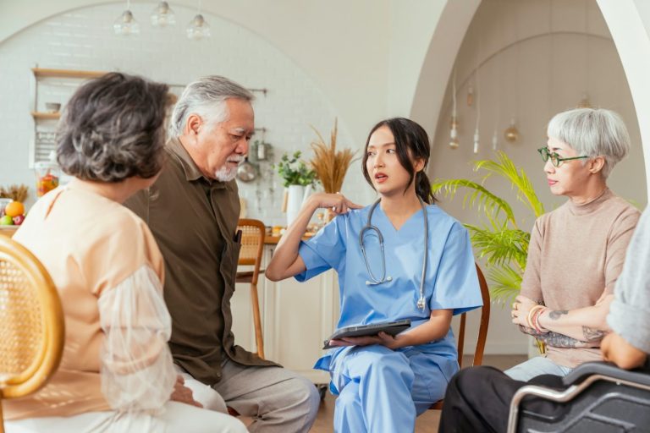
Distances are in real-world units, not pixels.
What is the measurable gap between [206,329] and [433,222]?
0.74m

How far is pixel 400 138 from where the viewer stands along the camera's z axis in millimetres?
2328

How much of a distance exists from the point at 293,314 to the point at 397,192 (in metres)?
2.00

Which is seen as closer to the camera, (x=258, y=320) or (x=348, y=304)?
(x=348, y=304)

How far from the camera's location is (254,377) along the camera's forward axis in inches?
84.8

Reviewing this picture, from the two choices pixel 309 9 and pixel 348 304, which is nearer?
pixel 348 304

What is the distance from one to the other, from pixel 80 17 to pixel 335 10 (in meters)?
2.04

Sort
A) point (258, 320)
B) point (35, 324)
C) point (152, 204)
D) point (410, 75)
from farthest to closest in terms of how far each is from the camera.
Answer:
1. point (410, 75)
2. point (258, 320)
3. point (152, 204)
4. point (35, 324)

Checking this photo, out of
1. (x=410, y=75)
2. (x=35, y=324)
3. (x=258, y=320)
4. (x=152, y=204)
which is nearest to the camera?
(x=35, y=324)

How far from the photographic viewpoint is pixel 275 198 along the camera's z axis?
6.41 metres

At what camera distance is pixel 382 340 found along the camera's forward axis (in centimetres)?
208

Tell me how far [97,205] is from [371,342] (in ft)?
3.10

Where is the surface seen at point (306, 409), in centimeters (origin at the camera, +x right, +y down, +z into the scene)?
(-5, 53, 212)

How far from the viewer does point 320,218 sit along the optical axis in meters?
4.67

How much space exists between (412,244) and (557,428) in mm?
843

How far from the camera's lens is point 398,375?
6.59 ft

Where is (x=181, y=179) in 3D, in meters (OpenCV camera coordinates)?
(-0.39, -0.10, 2.11)

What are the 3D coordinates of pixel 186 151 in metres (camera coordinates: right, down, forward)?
(-0.38, -0.18, 2.16)

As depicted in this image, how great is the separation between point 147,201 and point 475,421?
0.98m

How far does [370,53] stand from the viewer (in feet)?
21.4

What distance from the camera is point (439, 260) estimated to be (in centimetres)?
226

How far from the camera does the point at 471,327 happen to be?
6305 millimetres

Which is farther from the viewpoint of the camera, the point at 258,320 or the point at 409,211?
the point at 258,320
